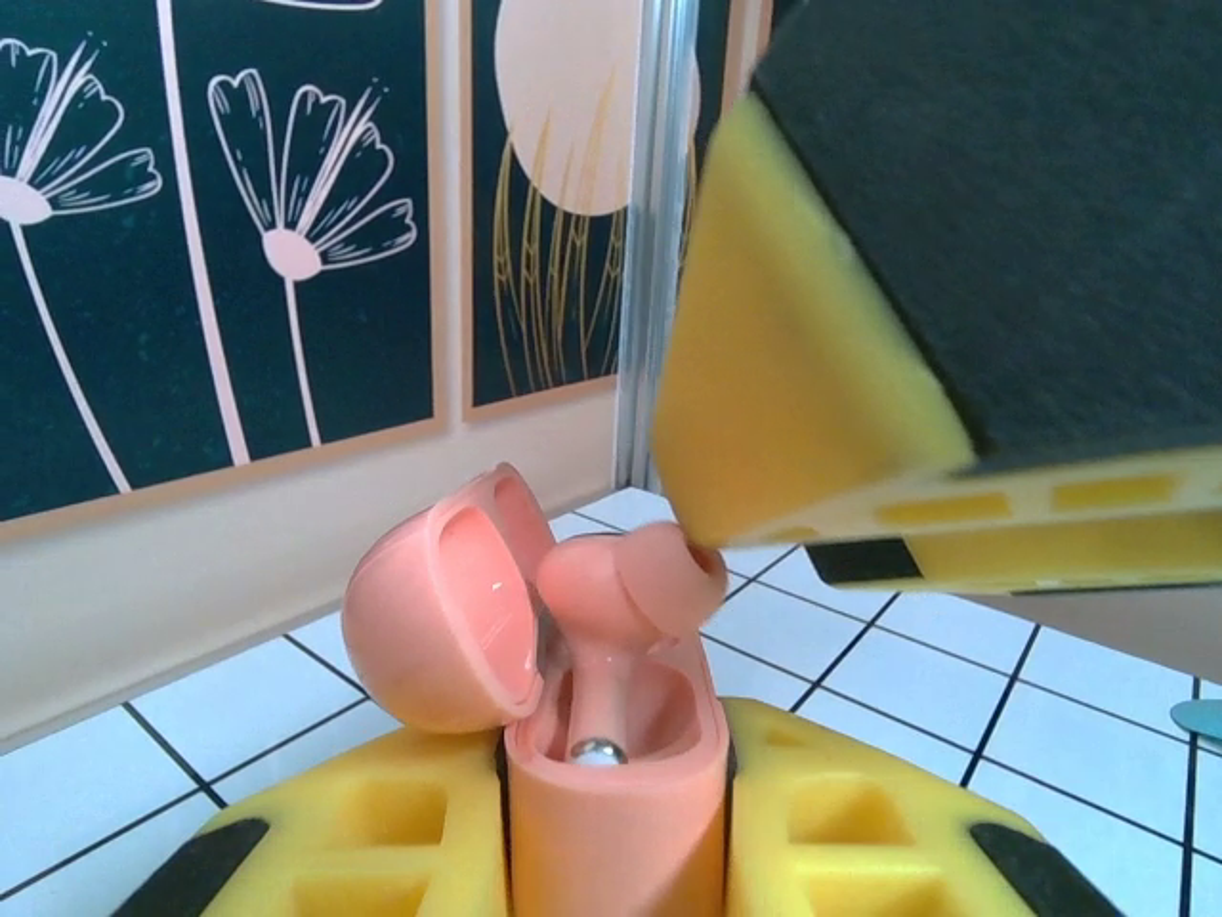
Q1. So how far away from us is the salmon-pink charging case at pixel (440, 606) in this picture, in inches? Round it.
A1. 3in

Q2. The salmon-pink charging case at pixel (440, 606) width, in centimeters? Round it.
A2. 2cm

